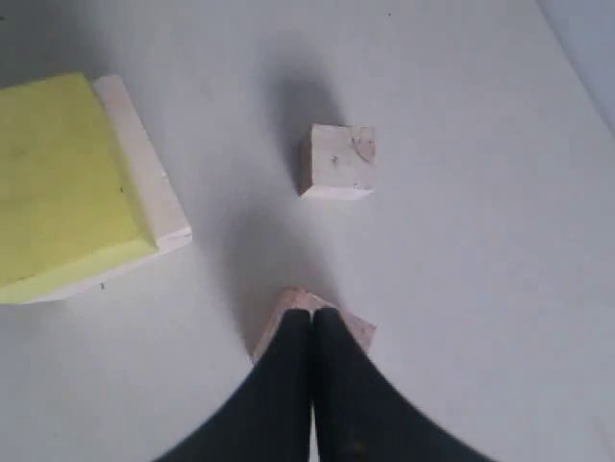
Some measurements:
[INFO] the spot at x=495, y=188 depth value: 14 inches
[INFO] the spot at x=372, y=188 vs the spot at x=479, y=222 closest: the spot at x=372, y=188
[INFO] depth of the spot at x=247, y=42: 13 inches
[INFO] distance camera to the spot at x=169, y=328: 11 inches
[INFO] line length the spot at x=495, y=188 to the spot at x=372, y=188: 5 inches
